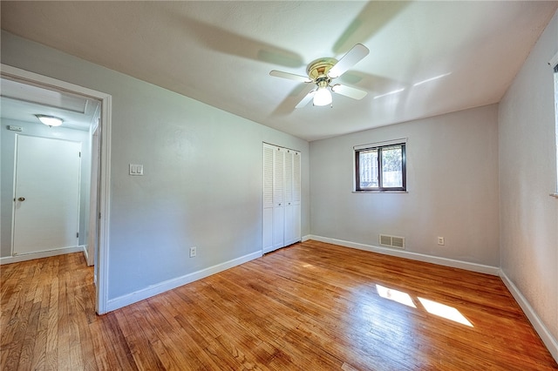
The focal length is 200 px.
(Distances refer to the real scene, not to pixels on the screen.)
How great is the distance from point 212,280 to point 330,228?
2675 millimetres

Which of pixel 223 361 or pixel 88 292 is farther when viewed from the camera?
pixel 88 292

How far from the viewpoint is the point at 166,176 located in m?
2.31

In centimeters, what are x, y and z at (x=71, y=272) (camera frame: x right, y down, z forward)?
(-291, 121, 278)

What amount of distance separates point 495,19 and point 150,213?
3.31 meters

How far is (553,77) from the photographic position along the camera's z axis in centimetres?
139

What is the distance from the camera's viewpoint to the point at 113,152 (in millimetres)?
1947

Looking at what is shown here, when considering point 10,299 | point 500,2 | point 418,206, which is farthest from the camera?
point 418,206

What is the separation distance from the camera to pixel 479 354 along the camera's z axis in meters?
1.38

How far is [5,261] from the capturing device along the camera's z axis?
301cm

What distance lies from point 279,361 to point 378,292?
56.7 inches

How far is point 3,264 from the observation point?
299 cm

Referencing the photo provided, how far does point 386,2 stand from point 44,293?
4100 mm

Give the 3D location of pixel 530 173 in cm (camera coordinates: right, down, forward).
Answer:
(225, -11, 178)

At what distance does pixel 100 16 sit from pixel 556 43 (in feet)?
10.0

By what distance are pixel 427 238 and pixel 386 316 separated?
6.49 ft

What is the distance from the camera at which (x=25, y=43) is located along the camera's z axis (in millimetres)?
1543

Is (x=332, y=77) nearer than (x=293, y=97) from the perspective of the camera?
Yes

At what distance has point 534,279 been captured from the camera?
5.62 ft

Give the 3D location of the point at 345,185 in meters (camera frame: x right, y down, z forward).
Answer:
(1.38, -0.01, 4.11)

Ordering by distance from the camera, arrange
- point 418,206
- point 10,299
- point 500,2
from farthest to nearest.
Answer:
point 418,206
point 10,299
point 500,2

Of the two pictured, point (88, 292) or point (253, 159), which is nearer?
point (88, 292)

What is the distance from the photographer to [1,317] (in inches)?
68.9
